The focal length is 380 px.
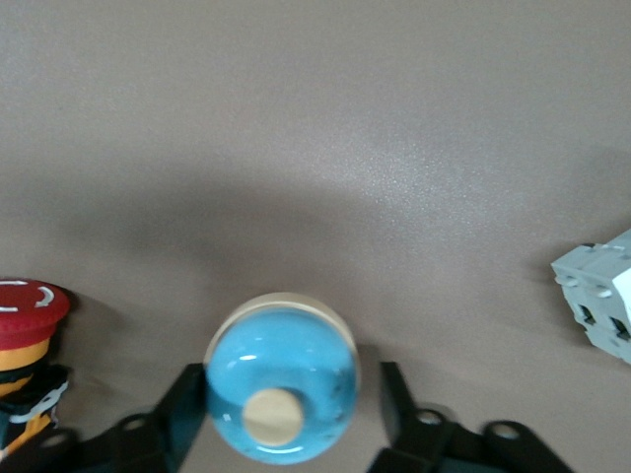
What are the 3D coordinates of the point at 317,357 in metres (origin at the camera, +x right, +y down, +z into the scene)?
(0.000, 0.041, 0.132)

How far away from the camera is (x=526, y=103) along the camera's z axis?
6.07 inches

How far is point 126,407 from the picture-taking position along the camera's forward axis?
16.6cm

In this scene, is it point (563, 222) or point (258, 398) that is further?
point (563, 222)

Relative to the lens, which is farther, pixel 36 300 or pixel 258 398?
pixel 36 300

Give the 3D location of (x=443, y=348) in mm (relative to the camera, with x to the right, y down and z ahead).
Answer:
(54, 48, 164)

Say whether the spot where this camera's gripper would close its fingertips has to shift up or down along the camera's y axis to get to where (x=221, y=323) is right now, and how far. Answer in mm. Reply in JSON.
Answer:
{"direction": "up", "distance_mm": 23}

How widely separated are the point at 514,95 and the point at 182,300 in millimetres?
161

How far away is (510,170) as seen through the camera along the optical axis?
0.16 meters

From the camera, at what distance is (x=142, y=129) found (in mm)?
155

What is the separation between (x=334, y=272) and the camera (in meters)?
0.16

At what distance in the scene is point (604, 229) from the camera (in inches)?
6.26

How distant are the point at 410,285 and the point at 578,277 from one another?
0.06m

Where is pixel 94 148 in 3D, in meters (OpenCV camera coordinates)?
(-0.092, -0.037, 0.155)

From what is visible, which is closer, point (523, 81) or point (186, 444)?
point (186, 444)

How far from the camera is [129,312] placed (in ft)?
0.53

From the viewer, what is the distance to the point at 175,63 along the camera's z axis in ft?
0.50

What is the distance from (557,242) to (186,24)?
17.7cm

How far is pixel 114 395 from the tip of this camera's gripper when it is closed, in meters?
0.08

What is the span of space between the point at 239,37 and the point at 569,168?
0.14 meters

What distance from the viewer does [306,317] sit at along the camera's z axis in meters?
0.14

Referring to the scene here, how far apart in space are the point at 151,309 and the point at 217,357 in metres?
0.05

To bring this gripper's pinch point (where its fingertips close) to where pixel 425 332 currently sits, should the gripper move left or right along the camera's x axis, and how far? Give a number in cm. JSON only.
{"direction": "right", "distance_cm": 5.7}

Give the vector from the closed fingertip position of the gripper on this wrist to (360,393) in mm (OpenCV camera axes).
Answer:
(29, 8, 2)

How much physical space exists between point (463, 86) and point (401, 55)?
0.092ft
